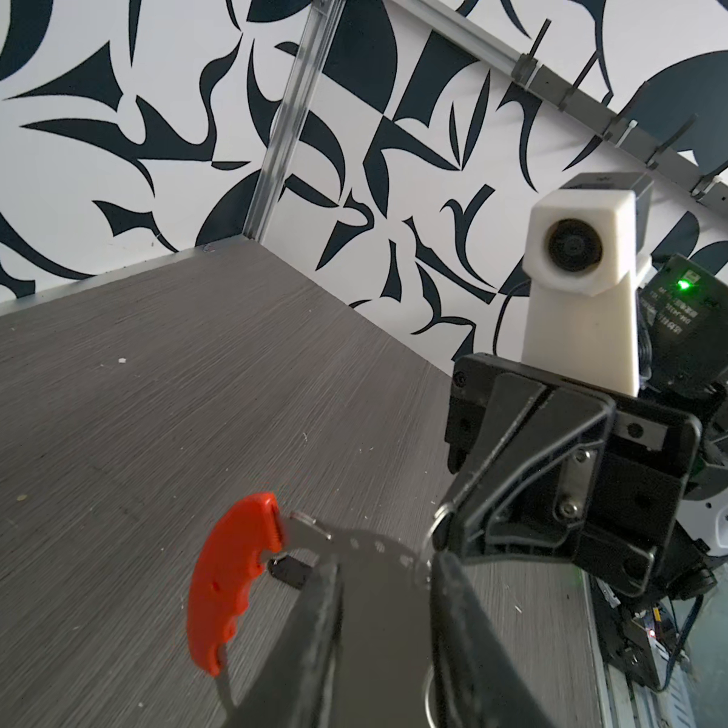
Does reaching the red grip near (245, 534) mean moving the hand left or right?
Left
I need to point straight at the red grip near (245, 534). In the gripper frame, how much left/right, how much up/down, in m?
0.046 m left; 0.027 m down
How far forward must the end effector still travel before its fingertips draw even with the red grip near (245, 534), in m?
0.036 m
